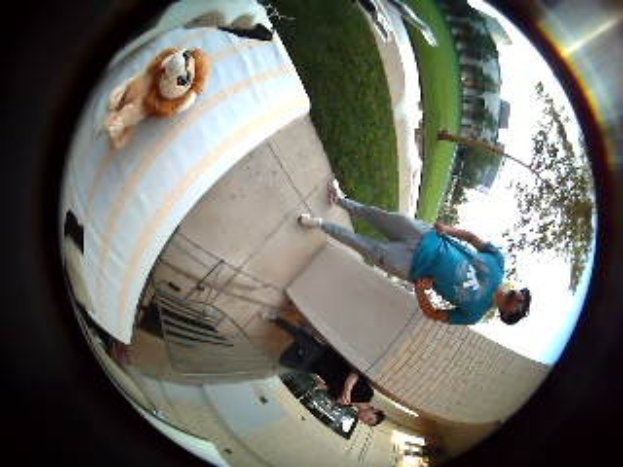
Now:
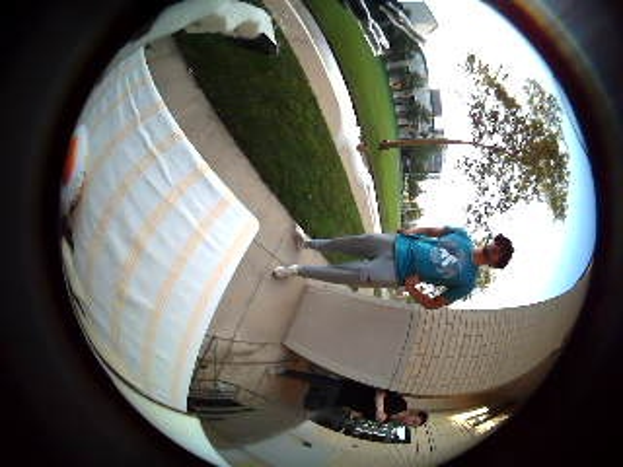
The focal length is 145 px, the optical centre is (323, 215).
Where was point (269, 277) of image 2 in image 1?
[294, 221]
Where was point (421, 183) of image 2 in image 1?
[467, 192]
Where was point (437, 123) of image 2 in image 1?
[501, 135]
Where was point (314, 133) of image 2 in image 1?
[375, 95]
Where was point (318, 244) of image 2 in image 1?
[349, 204]
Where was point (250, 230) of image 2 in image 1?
[301, 104]
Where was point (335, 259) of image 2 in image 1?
[359, 228]
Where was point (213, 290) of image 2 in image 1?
[239, 139]
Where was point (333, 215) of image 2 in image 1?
[373, 183]
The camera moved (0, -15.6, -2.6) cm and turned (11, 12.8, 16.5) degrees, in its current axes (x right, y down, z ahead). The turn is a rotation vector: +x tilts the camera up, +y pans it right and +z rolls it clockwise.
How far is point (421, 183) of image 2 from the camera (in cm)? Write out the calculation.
In image 1: (467, 192)
Lens distortion: too large to triangulate
Estimated depth: about 567.1 cm
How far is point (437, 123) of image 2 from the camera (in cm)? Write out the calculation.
In image 1: (501, 135)
Lens distortion: too large to triangulate
Estimated depth: about 391.8 cm
